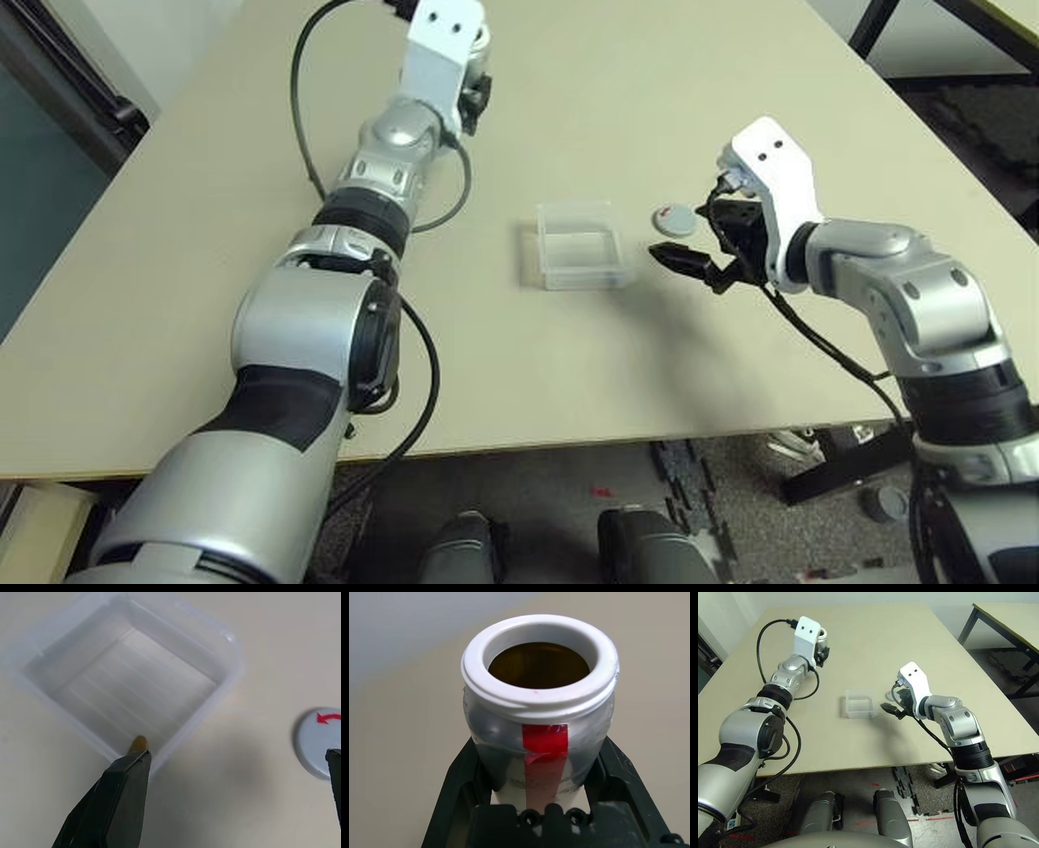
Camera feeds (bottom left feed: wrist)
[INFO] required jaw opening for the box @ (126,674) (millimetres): 107
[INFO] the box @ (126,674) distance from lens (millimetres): 217
